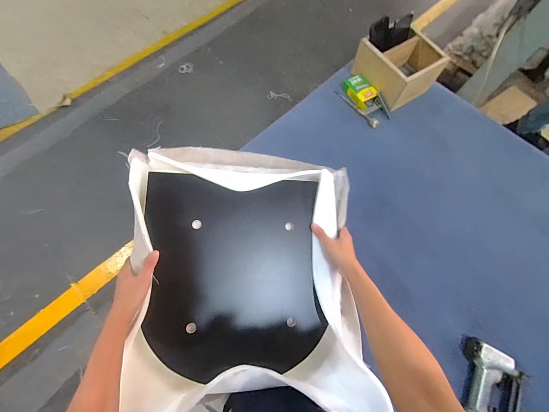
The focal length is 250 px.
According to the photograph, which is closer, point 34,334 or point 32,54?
point 34,334

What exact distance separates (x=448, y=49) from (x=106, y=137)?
2566 millimetres

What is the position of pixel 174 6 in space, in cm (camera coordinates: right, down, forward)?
(-83.4, -166.0, 209.6)

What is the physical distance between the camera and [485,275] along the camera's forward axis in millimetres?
748

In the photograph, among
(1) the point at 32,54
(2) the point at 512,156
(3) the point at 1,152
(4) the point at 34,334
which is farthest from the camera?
(1) the point at 32,54

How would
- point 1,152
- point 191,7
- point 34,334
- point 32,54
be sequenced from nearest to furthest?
1. point 34,334
2. point 1,152
3. point 32,54
4. point 191,7

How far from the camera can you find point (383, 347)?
1.395ft

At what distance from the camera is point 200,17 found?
2.12 meters

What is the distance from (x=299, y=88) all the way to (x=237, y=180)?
147.8cm

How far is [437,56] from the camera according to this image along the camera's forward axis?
82.6 centimetres

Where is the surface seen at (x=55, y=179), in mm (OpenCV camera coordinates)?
(-1313, -157, 1508)

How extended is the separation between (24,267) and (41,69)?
4.815 ft

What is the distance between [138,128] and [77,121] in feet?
1.18

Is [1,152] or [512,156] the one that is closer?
[512,156]

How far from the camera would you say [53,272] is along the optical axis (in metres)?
1.40

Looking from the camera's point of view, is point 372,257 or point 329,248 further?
point 372,257

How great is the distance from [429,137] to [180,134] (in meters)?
1.55

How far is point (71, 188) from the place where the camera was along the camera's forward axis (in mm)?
1501

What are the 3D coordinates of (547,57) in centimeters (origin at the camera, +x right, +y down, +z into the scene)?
(169.1, -92.1, 156.3)

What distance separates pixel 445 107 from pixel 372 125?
28.4 cm

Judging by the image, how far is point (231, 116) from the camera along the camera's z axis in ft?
6.01

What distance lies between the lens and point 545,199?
755 mm

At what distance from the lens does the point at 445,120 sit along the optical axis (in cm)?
87.1
